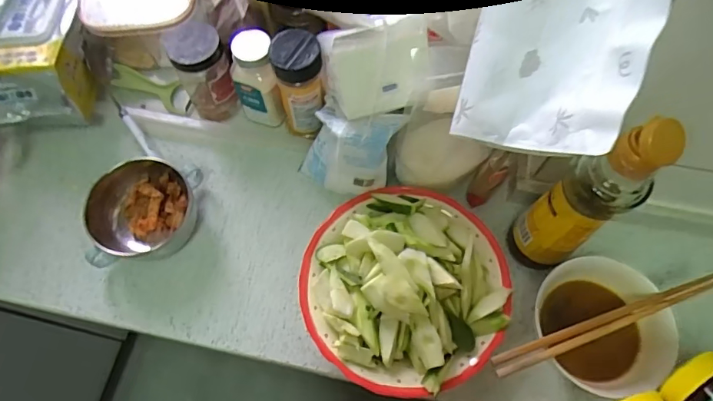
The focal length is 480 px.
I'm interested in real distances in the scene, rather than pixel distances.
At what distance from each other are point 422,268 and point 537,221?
0.119 metres

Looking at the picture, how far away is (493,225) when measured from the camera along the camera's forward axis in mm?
553

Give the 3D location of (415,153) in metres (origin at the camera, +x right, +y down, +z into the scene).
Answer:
(0.061, -0.049, 0.497)

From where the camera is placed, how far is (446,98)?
0.408 m

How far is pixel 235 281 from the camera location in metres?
0.526

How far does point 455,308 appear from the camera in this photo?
0.468m

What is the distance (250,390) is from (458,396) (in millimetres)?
905

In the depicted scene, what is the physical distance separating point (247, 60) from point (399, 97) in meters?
0.172

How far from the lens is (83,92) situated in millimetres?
573

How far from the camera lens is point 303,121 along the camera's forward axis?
1.835 feet

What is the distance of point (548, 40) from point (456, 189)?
0.816ft

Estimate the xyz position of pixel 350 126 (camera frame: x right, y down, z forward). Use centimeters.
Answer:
(-0.6, -7.1, 46.2)

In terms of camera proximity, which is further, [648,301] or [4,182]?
[4,182]

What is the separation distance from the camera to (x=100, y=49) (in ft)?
1.952

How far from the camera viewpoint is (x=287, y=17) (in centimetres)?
57.4

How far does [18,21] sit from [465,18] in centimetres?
49.8

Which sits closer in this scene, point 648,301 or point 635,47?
point 635,47

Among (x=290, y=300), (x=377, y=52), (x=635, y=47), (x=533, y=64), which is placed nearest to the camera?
(x=635, y=47)

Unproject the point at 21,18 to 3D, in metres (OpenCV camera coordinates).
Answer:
(-0.383, -0.209, 0.548)

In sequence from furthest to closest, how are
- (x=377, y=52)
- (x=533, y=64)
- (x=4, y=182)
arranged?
(x=4, y=182)
(x=377, y=52)
(x=533, y=64)

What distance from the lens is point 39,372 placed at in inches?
36.91

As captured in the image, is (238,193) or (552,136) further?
(238,193)

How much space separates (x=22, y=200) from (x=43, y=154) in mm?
60
